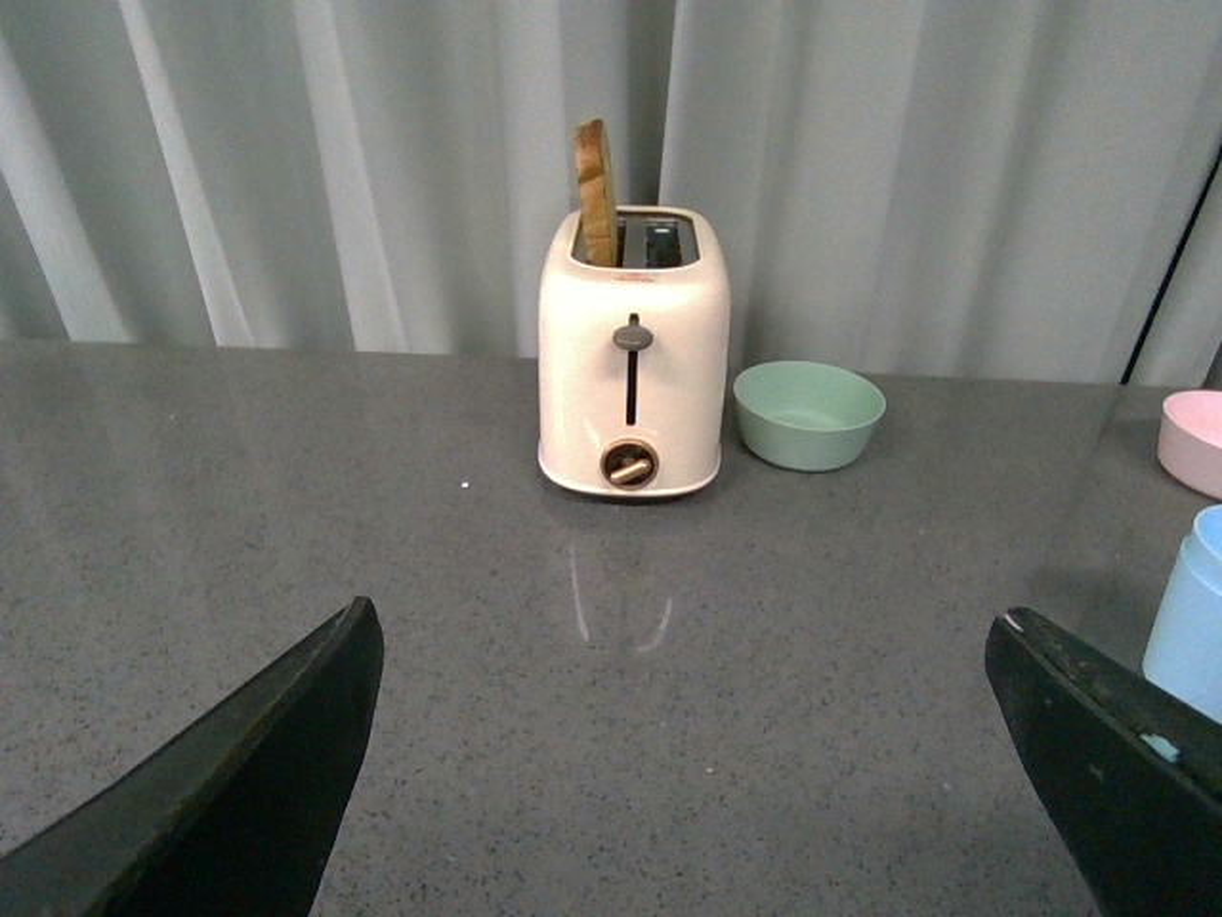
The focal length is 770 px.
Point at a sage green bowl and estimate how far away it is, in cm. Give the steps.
Position in the image: (821, 400)
Opposite edges: (739, 416), (879, 416)
Span in the image = 879 - 739 = 140 px
True span: about 11.4 cm
Depth = focal length * true span / span in the image = 770 * 11.4 / 140 = 62.7 cm
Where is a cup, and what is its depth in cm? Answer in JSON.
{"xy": [1180, 663], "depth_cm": 39.1}
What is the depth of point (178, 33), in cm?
62.2
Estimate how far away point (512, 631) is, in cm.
44.5
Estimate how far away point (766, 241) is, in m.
0.72
